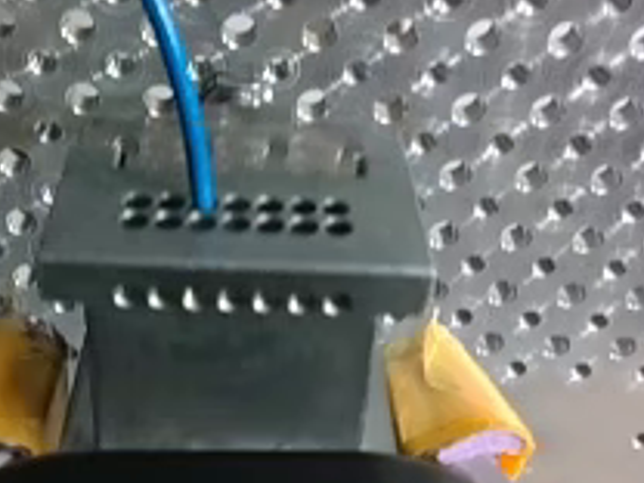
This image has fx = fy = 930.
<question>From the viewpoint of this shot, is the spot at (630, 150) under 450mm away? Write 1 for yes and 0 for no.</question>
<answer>1</answer>
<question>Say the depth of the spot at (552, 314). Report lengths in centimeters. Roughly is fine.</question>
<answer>29cm</answer>
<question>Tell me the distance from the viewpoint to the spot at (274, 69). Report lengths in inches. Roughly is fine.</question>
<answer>9in</answer>
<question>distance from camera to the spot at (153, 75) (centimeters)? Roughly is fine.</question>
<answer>23cm</answer>
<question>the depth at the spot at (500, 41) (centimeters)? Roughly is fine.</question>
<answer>24cm</answer>
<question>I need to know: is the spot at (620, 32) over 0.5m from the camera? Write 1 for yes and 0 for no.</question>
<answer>0</answer>
